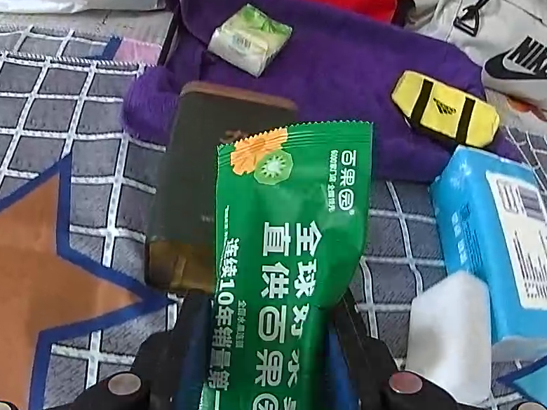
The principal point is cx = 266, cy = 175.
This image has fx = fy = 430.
- Output the position of the small tissue packet relative to the camera: x, y, z in millimetres, axes x right, y down, z forward.
= -9, -138, 371
- how far is the yellow pouch from the camera along each axis (x right, y down, z forward)? give three numbers in millimetres.
= 177, -74, 386
- so where's the brown star relative to the camera? x, y, z please, in millimetres, axes x right, y down, z forward.
= -153, 48, 219
